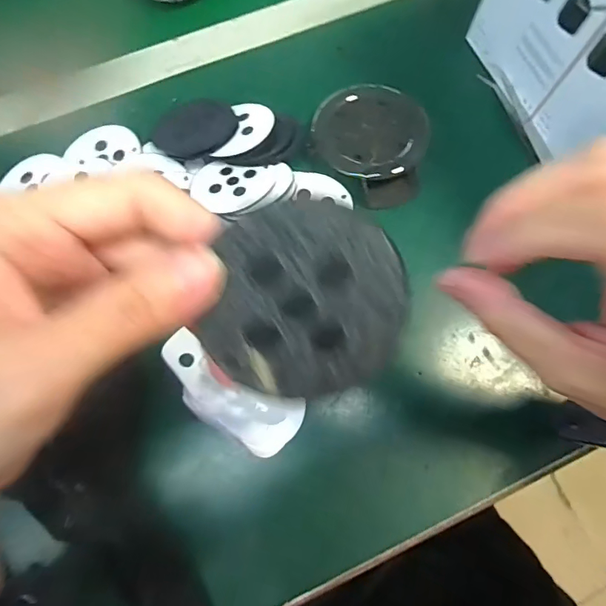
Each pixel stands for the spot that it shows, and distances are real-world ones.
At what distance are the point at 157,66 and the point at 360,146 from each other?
186mm

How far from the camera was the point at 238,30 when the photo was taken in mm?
372

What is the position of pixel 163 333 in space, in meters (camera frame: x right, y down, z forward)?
(-0.038, 0.008, 0.116)

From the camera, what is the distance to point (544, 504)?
968mm

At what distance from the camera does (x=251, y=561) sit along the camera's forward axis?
0.279 m

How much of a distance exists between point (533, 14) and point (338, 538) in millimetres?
388

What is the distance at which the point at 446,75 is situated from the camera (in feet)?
1.213

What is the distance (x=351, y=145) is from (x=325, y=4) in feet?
0.501

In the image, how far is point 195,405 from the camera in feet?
0.904

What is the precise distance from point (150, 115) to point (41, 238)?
10.97 inches

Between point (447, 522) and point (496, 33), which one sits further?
point (496, 33)

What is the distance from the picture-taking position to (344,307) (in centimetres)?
12.5

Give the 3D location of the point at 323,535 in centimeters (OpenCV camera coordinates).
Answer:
(1.4, 15.7, 28.7)

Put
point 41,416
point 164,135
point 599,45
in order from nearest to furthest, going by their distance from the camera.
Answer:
point 41,416 → point 599,45 → point 164,135

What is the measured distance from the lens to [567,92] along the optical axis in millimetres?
306

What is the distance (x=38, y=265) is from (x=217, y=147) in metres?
0.232

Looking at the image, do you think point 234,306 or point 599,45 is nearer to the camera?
point 234,306

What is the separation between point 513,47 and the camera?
12.92 inches

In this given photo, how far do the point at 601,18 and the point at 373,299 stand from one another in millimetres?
276

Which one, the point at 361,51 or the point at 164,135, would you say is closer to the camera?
the point at 164,135

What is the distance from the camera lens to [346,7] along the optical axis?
1.257 ft

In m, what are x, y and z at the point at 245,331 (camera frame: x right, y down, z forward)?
(-0.017, 0.008, 0.126)

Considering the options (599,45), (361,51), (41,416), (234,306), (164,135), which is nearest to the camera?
(41,416)
